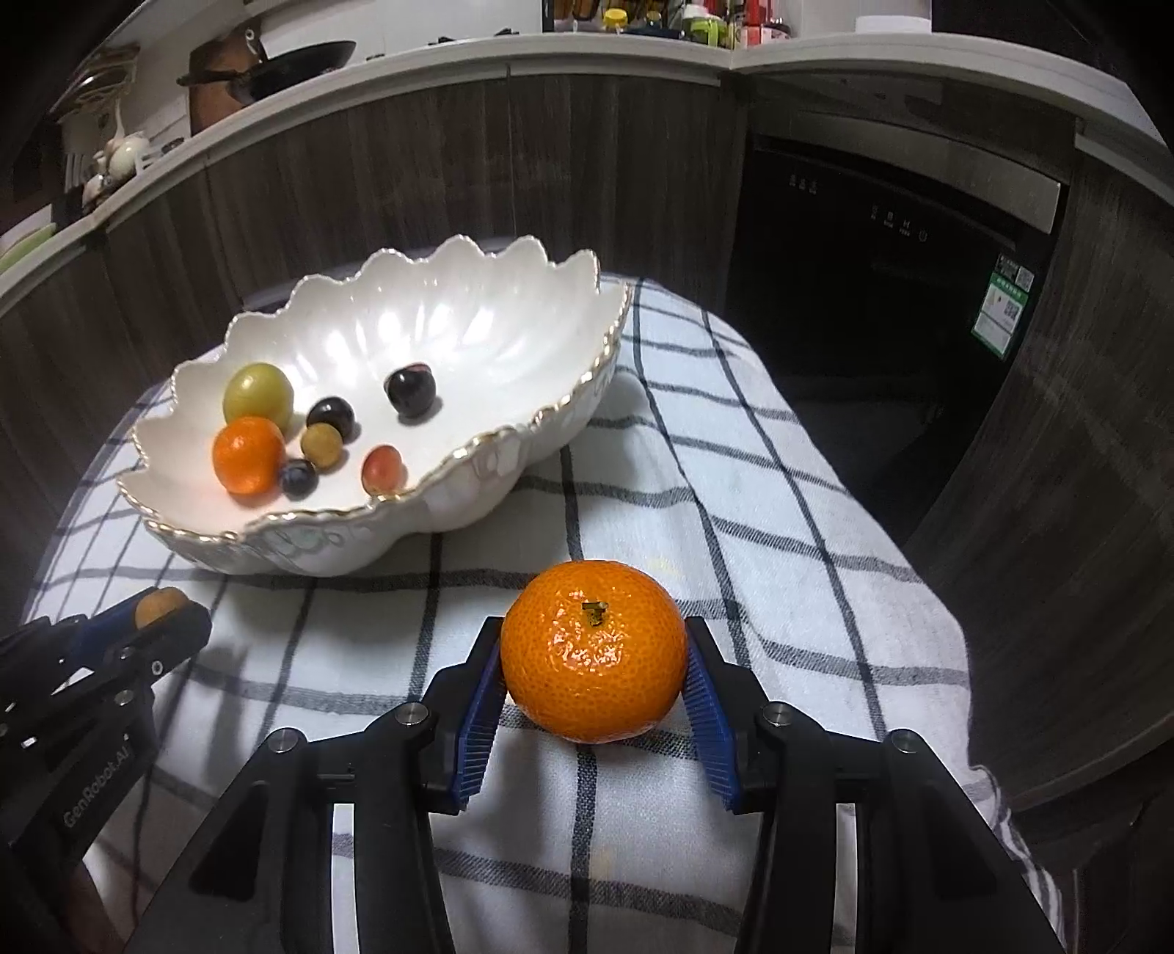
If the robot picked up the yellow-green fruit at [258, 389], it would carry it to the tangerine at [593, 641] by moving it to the right in the frame.
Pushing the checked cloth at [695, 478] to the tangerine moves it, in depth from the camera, closer
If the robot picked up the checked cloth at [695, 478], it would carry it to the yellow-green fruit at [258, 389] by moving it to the left in the frame.
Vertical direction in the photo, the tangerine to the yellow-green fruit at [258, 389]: up.
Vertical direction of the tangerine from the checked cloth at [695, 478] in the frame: down
